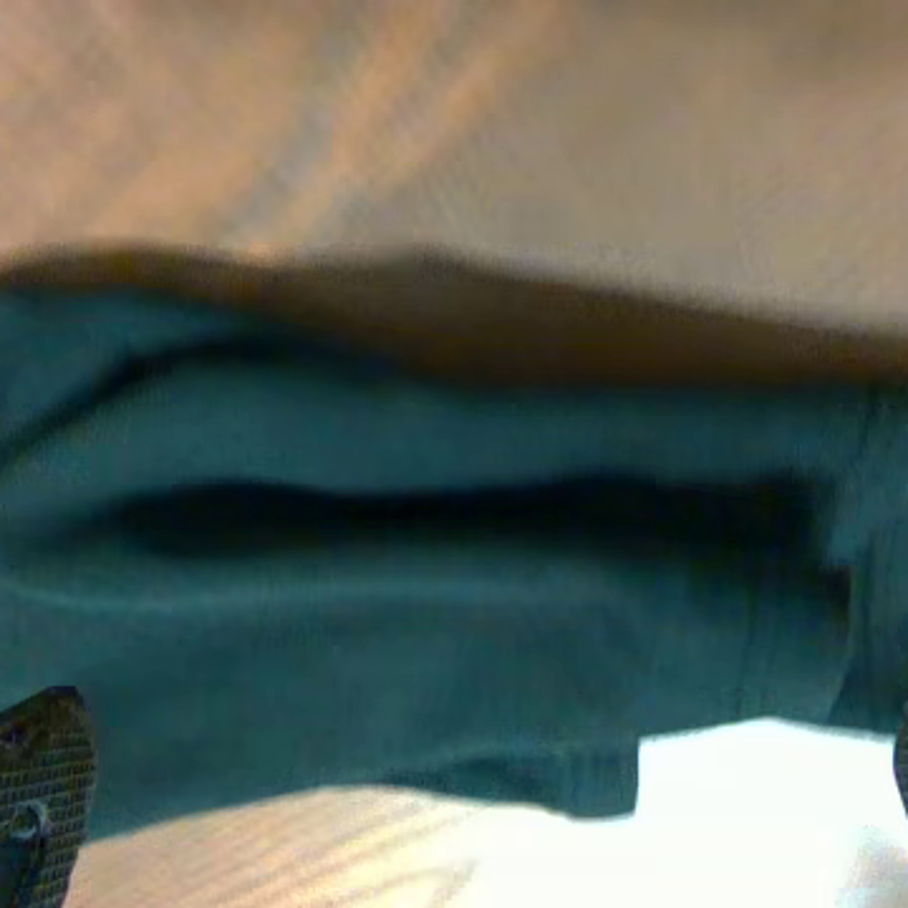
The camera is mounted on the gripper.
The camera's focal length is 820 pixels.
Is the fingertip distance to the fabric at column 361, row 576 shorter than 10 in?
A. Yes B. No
A. Yes
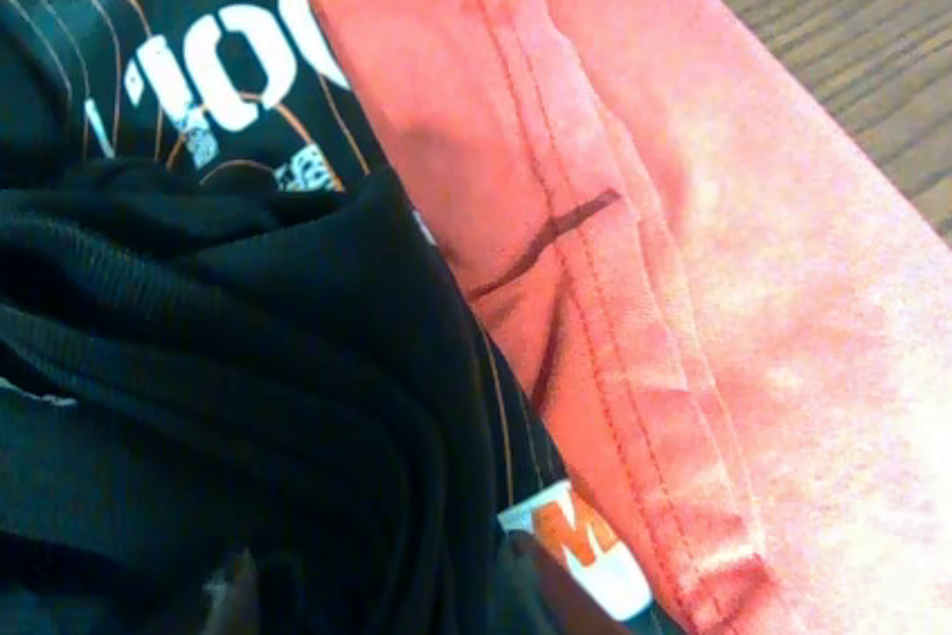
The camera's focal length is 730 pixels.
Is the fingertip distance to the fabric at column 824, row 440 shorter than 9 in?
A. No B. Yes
B. Yes
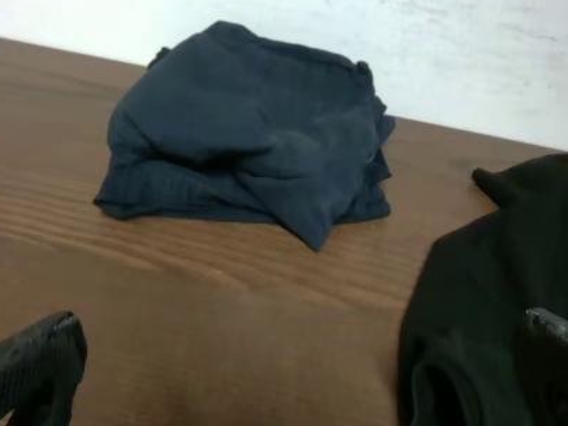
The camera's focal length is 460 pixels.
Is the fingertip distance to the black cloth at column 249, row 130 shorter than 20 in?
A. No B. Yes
B. Yes
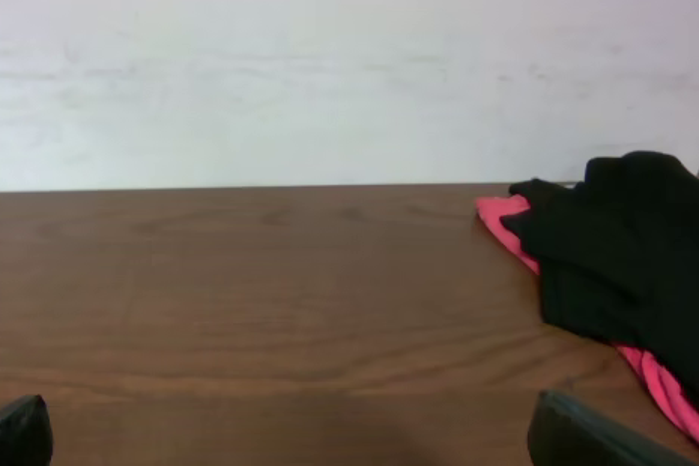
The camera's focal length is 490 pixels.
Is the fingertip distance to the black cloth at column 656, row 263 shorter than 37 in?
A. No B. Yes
B. Yes
